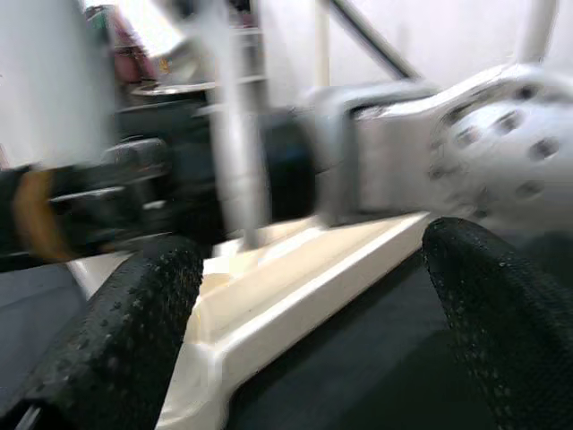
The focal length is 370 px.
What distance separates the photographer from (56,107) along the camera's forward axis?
151mm

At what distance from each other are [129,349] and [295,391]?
7.37 inches

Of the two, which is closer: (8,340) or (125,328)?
(125,328)

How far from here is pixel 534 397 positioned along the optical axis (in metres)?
0.063

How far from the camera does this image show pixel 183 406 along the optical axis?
20.2 cm

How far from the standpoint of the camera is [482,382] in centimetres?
7.5

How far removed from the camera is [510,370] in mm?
67

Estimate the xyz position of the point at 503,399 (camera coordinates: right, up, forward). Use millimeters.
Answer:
(41, -35, 69)

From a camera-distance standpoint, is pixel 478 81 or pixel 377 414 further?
pixel 377 414

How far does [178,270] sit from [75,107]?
0.359ft

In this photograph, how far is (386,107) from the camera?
126 mm

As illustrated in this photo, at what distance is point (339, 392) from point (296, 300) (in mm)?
66

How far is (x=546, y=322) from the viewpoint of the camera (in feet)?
0.200

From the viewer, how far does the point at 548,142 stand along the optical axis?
0.104 metres

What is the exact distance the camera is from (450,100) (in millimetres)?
116

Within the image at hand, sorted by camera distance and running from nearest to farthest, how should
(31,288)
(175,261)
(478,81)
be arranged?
1. (175,261)
2. (478,81)
3. (31,288)

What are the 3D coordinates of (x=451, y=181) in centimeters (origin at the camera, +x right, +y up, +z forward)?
(5.4, 1.1, 12.1)

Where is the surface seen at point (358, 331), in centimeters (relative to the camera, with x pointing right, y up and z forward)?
(5.0, -8.6, 26.4)

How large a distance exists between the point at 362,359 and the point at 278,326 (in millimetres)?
60

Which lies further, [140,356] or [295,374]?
[295,374]

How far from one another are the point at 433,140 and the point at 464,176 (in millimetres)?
15

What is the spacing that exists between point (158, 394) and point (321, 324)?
0.703 ft

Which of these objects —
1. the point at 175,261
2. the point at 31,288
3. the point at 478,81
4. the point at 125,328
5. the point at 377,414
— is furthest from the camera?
the point at 31,288
